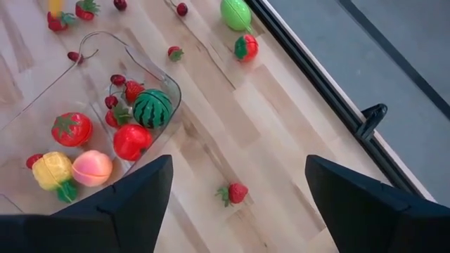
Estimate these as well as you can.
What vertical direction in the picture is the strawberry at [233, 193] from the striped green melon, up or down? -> Down
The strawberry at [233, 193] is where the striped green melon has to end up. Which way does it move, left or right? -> Right
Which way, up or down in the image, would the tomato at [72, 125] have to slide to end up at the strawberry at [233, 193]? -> Down
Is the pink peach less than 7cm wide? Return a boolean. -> True
